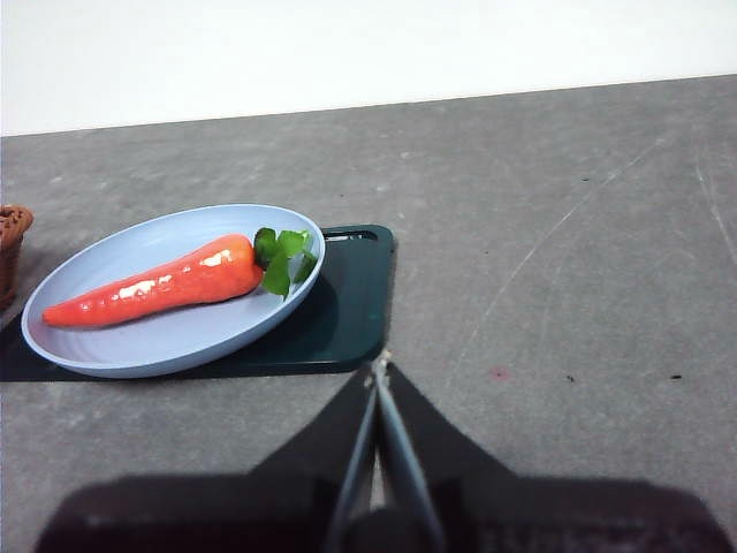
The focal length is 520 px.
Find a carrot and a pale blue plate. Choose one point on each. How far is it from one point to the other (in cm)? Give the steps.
Carrot: pixel (156, 285), depth ≈ 33.5 cm
Pale blue plate: pixel (151, 347), depth ≈ 32.5 cm
Gap across the image ≈ 3.9 cm
Depth gap = 33.5 - 32.5 = 1.0 cm
Straight-line distance = sqrt(gap across the image^2 + depth gap^2) = sqrt(3.9^2 + 1.0^2) = 4.0 cm
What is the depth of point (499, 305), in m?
0.33
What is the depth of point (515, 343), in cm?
30.1
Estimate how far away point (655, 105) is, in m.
0.59
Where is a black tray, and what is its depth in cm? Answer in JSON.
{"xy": [347, 312], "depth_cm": 33.5}
